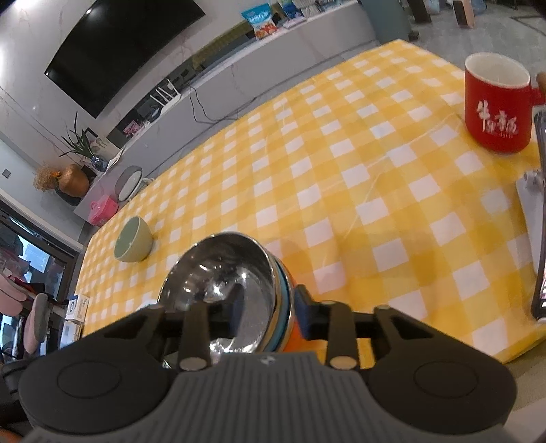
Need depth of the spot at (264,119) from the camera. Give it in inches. Around 18.1 in.
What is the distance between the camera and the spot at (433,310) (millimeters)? 167 mm.
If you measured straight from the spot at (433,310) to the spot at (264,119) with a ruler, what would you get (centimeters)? Estimated: 42.6 cm.
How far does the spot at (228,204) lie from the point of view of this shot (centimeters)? Close to 37.9 cm.
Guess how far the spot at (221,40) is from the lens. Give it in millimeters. The depth is 1337 mm.
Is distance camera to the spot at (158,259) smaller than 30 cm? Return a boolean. False
